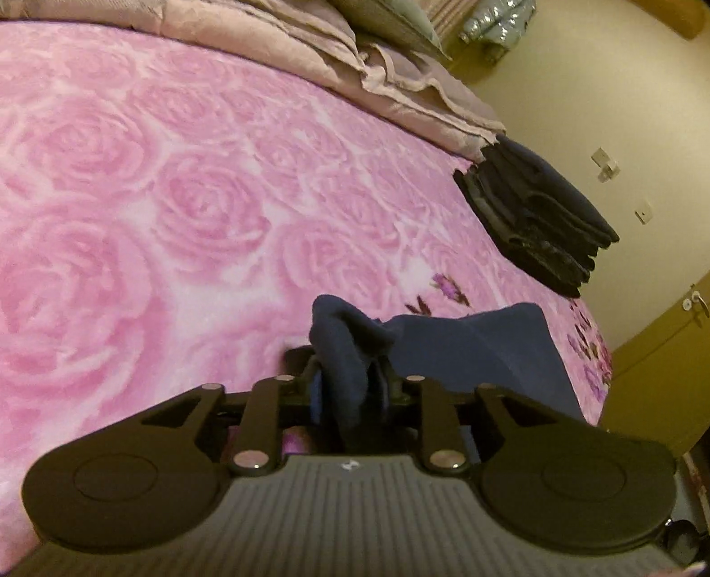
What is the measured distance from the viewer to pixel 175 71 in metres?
0.307

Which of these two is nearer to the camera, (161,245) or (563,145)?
(161,245)

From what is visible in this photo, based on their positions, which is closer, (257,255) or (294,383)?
(294,383)

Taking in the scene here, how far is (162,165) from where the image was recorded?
0.698 ft

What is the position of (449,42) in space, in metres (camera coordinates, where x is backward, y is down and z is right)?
(-1.572, -1.517, 0.585)

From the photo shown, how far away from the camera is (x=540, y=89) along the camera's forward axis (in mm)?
1459

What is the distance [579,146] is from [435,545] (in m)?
1.977

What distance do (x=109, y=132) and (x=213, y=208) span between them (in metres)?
0.127

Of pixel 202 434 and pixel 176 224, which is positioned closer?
pixel 202 434

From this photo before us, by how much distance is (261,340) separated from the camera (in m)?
0.178

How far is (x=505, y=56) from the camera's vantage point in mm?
1548

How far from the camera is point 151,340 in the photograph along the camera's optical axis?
0.138 m

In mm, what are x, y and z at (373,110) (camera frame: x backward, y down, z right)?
(-650, -388, 40)

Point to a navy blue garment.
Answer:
[482, 350]

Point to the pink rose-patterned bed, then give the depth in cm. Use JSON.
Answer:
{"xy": [177, 211], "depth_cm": 19.5}

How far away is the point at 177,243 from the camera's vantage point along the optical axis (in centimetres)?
18.3

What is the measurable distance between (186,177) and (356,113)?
46.7 centimetres

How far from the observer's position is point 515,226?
55.9cm

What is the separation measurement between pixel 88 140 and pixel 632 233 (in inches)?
76.55
